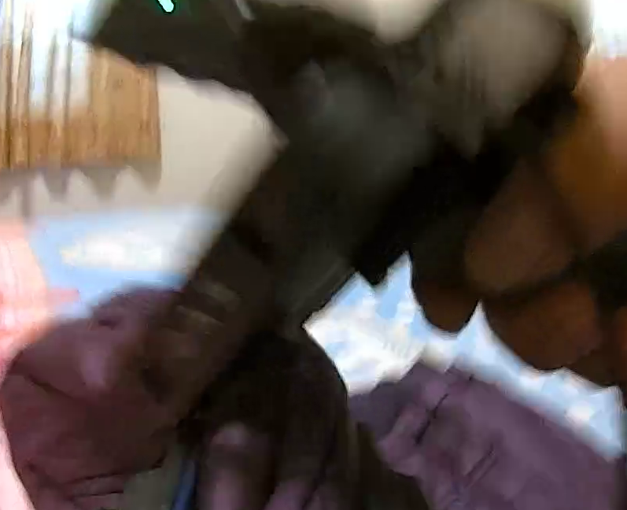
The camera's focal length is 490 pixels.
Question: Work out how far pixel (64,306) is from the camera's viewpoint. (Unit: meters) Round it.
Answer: 0.66 meters

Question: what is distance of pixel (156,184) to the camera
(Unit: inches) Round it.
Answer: 81 inches

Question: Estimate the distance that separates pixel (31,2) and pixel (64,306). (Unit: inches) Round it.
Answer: 63 inches

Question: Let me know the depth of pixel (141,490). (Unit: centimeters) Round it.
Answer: 8 centimeters

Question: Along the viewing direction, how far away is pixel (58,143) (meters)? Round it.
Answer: 1.73 meters

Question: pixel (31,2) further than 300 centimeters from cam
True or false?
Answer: false

